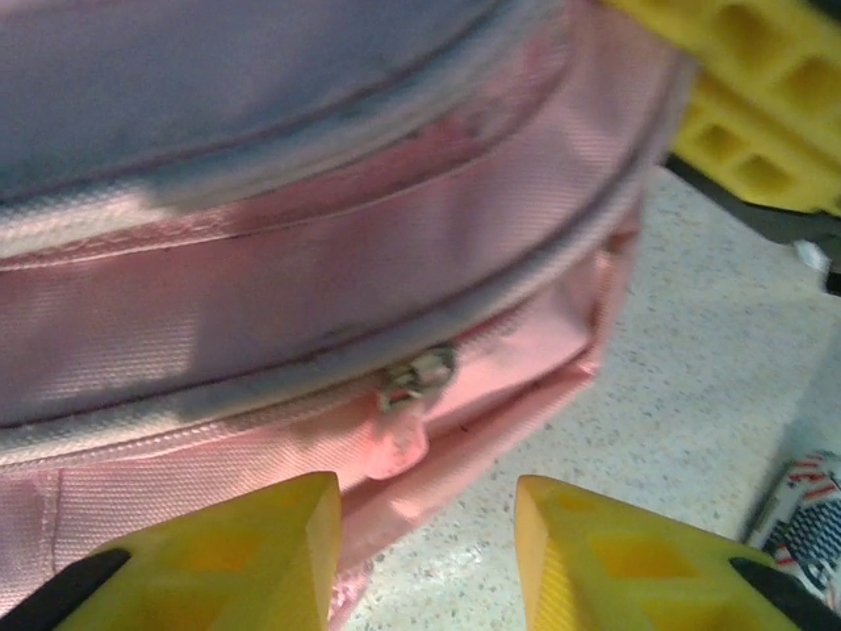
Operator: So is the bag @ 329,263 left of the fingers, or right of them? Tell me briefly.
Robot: Left.
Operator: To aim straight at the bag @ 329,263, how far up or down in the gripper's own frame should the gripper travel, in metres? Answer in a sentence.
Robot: Go 0.045 meters up.
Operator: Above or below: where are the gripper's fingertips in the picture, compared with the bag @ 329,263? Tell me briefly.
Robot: In the picture, the gripper's fingertips are below the bag @ 329,263.
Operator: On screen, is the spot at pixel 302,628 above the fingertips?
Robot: No.
